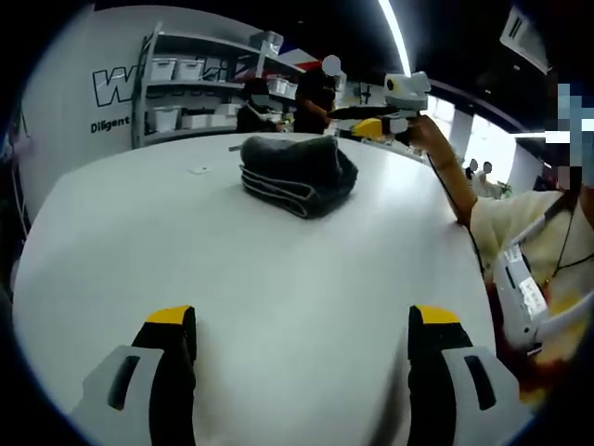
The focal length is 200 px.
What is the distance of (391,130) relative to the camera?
247mm

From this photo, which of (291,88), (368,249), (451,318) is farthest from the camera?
(291,88)

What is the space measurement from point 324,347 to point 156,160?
0.643m

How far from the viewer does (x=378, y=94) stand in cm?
470.7

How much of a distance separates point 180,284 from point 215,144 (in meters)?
0.739

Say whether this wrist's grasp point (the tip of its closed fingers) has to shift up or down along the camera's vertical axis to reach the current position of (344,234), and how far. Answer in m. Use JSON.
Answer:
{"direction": "up", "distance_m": 0.035}

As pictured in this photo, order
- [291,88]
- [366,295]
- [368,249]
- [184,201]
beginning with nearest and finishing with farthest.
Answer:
[366,295], [368,249], [184,201], [291,88]

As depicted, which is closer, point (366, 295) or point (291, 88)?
point (366, 295)

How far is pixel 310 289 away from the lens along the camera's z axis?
0.167 m

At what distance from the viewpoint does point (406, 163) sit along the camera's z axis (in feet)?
3.748

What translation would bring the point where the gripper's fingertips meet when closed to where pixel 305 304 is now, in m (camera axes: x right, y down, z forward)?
(0.007, 0.016, 0.028)

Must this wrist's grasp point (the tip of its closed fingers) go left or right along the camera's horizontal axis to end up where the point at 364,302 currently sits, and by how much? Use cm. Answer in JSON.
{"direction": "right", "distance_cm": 6.0}

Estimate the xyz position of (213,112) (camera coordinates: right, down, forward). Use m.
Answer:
(-1.286, -1.632, 2.396)

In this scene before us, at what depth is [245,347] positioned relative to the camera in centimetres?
11.0

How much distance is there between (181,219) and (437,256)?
36.4 cm

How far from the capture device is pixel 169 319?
0.078m

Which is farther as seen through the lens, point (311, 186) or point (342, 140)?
point (342, 140)

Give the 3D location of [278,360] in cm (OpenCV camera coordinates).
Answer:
(-1.4, 9.0, 10.6)

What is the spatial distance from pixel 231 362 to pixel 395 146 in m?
3.871

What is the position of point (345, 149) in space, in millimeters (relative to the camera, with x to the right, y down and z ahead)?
(258, -420, 1051)

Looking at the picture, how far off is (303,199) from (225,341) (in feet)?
0.645

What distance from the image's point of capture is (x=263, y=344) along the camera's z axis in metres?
0.115

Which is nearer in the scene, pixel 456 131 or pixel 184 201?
pixel 184 201

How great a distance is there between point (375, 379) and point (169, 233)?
249 millimetres

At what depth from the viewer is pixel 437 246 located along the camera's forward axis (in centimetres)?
26.2

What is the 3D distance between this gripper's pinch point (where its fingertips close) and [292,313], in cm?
2.7

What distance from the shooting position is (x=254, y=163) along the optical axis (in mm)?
301
